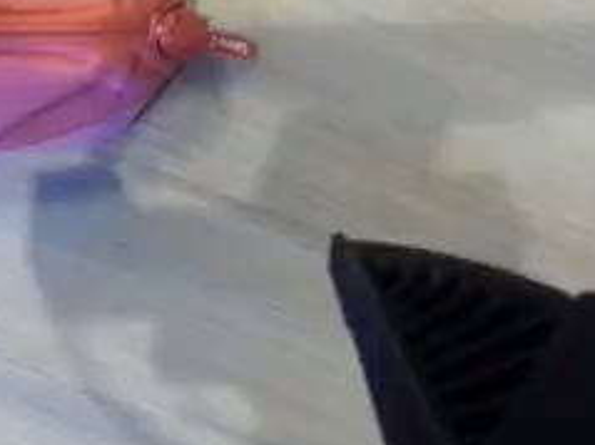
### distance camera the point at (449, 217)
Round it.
The point at (449, 217) sits about 0.38 metres away.

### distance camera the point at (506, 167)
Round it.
The point at (506, 167) sits about 0.38 metres away.

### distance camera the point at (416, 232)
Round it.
The point at (416, 232) sits about 0.38 metres away.

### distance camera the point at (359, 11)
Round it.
The point at (359, 11) sits about 0.37 metres away.

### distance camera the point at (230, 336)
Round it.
The point at (230, 336) sits about 0.38 metres away.

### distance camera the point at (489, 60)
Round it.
The point at (489, 60) sits about 0.38 metres away.

